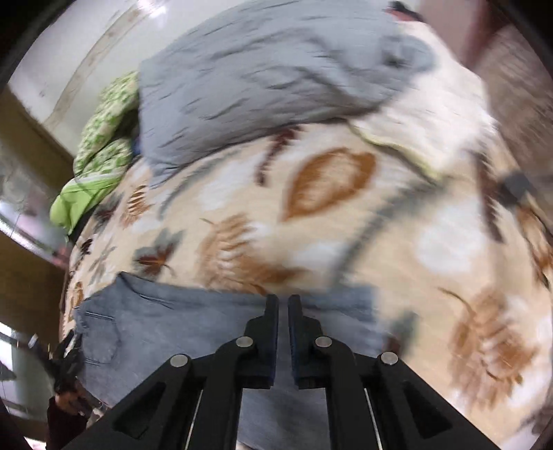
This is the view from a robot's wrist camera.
Q: Please give distance of the spot at 239,155 from the spot at 411,286. Use cm. Round it.
A: 36 cm.
Q: Can you measure the spot at 335,384 to the spot at 185,280? Use cm. Round it.
A: 29 cm.
Q: Compared with the spot at 239,155, is the spot at 422,223 farther from the camera? (Y/N)
A: N.
Q: In three-dimensional space, how far apart are the spot at 226,312 and the spot at 252,289? Use cm. Round it.
A: 4 cm.
Q: Camera-to-spot at 411,286 range? Use cm. Round it.
A: 19 cm.
Q: The spot at 252,289 is how far from the camera? Use cm. Round it.
A: 25 cm.
Q: Camera distance of the spot at 335,384? Use cm. Round it.
A: 5 cm.
Q: What distance is the spot at 185,280 from the camera at? Use cm. Round it.
A: 29 cm.
